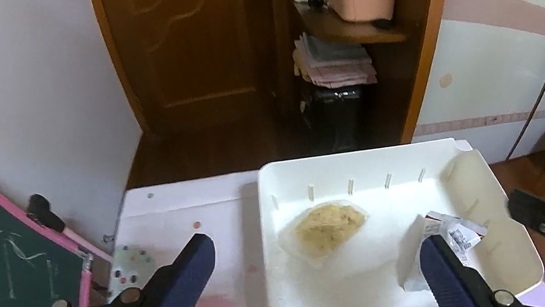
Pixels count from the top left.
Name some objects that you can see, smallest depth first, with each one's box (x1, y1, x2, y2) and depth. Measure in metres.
- clear plastic packet: [402, 212, 488, 292], 0.305 m
- clear plastic packet: [278, 201, 367, 267], 0.348 m

